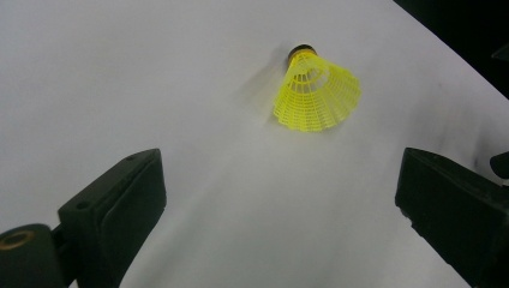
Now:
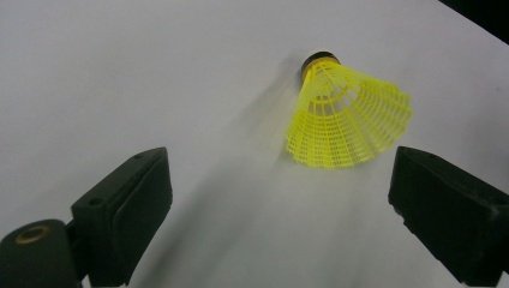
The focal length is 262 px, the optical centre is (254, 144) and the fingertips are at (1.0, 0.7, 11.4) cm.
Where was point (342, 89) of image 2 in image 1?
[317, 74]
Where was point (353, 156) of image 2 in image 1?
[321, 123]
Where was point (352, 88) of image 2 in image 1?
[324, 73]
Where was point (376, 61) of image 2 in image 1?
[347, 56]
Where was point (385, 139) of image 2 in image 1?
[345, 111]
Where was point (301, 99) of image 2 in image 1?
[286, 79]
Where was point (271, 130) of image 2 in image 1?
[263, 100]
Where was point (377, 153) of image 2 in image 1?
[338, 121]
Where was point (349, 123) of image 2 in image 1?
[321, 99]
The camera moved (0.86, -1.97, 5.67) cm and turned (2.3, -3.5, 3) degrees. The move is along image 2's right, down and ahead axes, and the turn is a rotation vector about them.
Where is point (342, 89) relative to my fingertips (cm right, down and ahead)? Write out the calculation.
In image 1: (317, 74)
Lens distortion: small
Without the rotation = (317, 74) rotated by (-2.3, 3.5, -3) degrees = (330, 80)
Disparity in x = 330 - 342 = -12 px
Pixels from centre = 330 - 254 = 76 px
Depth = (focal length × move right - pixels from centre × move ahead) / disparity = (262 × 0.86 - 76 × 5.67) / (-12) = (225.32 - 430.92) / (-12) = -205.6 / (-12) = 17.1 cm
Right of the camera = (x - centre x) × depth / focal length = (342 - 254) × 17.1 / 262 = 5.7 cm
Down from the camera = (y - centre y) × depth / focal length = (89 - 144) × 17.1 / 262 = -3.6 cm
Offset = (right, down, depth) - fingertips = (5.7, -3.6, 17.1) - (1.0, 0.7, 11.4) = (4.7, -4.3, 5.7) cm
Between the fingers? no
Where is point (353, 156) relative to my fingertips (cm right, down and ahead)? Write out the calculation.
In image 1: (321, 123)
Lens distortion: small
Without the rotation = (321, 123) rotated by (-2.3, 3.5, -3) degrees = (337, 129)
Disparity in y = 129 - 156 = -27 px
Pixels from centre = 129 - 144 = -15 px
Depth = (focal length × move down - pixels from centre × move ahead) / disparity = (262 × (-1.97) - (-15) × 5.67) / (-27) = (-516.14 - (-85.05)) / (-27) = -431.09 / (-27) = 16.0 cm
Right of the camera = (x - centre x) × depth / focal length = (353 - 254) × 16.0 / 262 = 6.0 cm
Down from the camera = (y - centre y) × depth / focal length = (156 - 144) × 16.0 / 262 = 0.7 cm
Offset = (right, down, depth) - fingertips = (6.0, 0.7, 16.0) - (1.0, 0.7, 11.4) = (5.0, 0.0, 4.6) cm
Between the fingers? no
